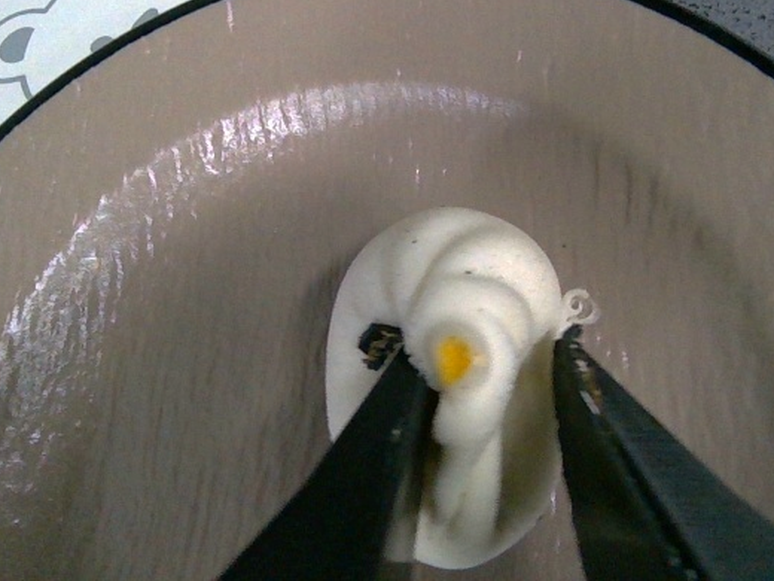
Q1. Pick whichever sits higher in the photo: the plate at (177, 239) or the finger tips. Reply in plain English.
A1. In the photo, the plate at (177, 239) appears higher than the finger tips.

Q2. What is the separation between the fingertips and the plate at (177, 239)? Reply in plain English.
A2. My estimate: 86 millimeters.

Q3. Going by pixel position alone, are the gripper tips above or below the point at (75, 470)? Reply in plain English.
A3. In the 2D image, the gripper tips are above the point at (75, 470).

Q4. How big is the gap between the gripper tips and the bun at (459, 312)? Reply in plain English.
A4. Around 23 millimeters, I'd say.

